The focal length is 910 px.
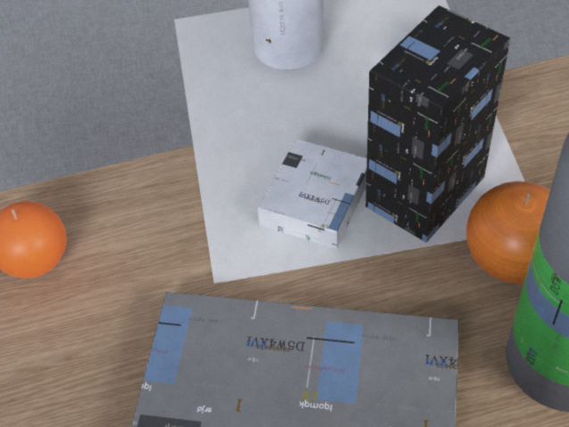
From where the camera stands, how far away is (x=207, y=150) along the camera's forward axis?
855mm

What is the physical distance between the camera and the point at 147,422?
665 mm

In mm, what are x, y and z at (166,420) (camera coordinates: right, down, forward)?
(-86, 151, 666)

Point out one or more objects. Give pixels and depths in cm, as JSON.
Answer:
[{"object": "box", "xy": [314, 193], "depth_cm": 78.5}]

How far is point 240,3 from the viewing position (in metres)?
1.969

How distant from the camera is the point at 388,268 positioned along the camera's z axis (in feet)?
2.513

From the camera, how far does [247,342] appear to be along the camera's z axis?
70.1 cm

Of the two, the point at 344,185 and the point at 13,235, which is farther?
the point at 344,185

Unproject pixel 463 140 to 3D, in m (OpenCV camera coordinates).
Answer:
(0.141, -0.057, 0.720)

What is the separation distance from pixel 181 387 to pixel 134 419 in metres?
0.041

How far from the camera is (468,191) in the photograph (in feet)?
2.621

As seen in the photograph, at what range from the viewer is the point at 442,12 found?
0.707 metres

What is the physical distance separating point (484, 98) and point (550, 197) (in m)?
0.171

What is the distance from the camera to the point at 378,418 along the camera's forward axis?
25.91 inches

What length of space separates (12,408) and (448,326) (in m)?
0.344

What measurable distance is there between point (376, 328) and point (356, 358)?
30 mm
